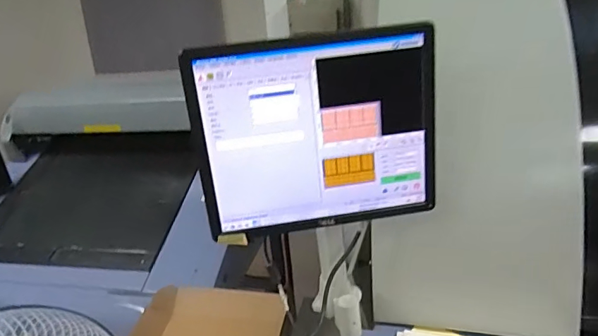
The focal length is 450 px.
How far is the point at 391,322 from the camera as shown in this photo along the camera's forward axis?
946mm

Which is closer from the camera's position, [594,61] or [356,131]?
[356,131]

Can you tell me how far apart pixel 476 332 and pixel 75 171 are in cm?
166.8

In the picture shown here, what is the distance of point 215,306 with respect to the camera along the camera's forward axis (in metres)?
1.258

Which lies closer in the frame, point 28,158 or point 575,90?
point 575,90

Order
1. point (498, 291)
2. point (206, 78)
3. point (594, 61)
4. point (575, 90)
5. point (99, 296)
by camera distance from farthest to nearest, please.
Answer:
point (594, 61) → point (99, 296) → point (498, 291) → point (575, 90) → point (206, 78)

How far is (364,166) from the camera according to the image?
0.716m

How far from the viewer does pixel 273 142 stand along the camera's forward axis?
27.10 inches

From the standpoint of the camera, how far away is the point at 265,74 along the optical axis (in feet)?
2.141

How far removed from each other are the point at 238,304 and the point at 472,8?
952mm

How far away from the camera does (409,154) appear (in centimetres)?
71.4

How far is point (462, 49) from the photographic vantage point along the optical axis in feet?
3.098

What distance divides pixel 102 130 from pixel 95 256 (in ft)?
2.024

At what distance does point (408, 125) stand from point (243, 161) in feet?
0.858

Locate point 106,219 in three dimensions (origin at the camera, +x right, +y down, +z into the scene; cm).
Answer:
(-81.9, 21.8, 192.7)

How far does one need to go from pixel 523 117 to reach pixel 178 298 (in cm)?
97.1

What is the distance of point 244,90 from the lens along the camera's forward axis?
0.655 meters

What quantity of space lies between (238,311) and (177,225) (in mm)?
351

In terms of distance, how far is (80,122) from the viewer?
189.1 cm

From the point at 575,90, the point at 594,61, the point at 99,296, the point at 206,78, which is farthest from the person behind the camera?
the point at 594,61

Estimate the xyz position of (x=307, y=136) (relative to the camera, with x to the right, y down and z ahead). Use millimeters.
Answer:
(12, -48, 689)

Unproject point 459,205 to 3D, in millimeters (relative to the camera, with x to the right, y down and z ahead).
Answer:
(319, 74, 899)

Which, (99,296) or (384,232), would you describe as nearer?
(384,232)
